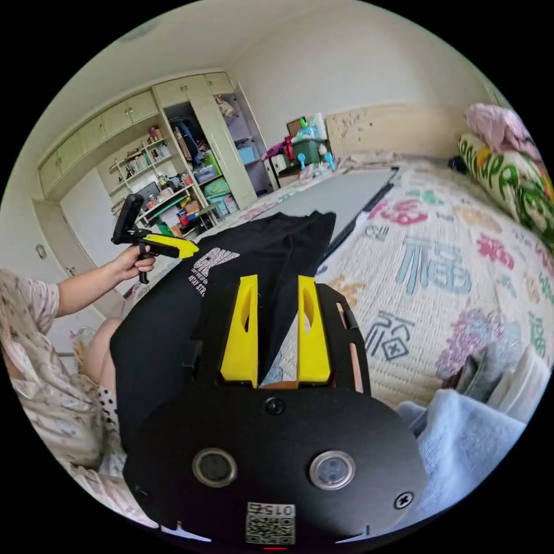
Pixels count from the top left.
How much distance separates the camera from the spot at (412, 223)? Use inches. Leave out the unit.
14.1
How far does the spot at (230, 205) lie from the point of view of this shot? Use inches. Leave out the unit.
117.0
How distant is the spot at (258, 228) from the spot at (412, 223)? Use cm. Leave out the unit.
53.2
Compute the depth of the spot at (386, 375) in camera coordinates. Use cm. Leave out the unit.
15.9
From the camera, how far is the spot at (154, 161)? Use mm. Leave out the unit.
2059
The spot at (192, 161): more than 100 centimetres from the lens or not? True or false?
true
